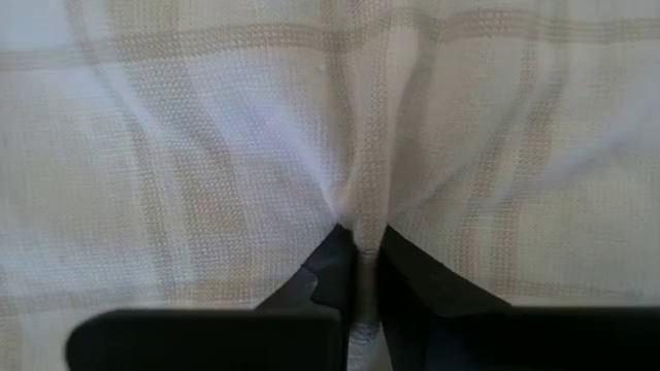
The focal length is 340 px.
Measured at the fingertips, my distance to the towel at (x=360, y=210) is 0.7 inches.
